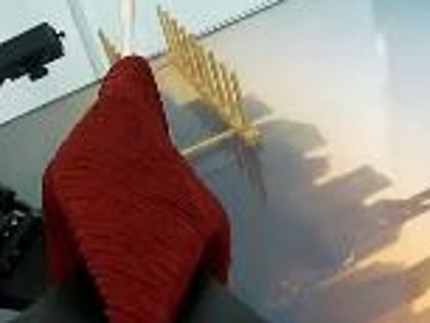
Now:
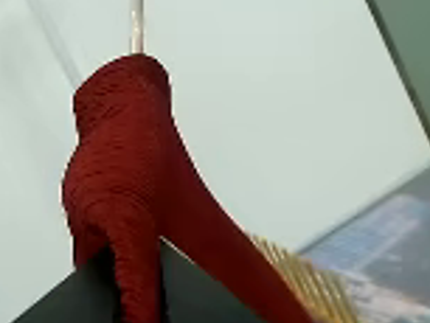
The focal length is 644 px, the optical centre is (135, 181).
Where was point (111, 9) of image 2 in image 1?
out of view
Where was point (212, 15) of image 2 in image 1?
out of view
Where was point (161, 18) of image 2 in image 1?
out of view
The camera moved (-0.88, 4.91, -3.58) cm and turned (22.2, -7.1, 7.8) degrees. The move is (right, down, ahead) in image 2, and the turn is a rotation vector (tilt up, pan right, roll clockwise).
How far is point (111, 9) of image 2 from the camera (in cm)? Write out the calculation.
In image 1: out of view, so can't triangulate
Depth ~ 128.7 cm
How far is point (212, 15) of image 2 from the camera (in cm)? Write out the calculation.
In image 1: out of view, so can't triangulate
Depth ~ 130.6 cm
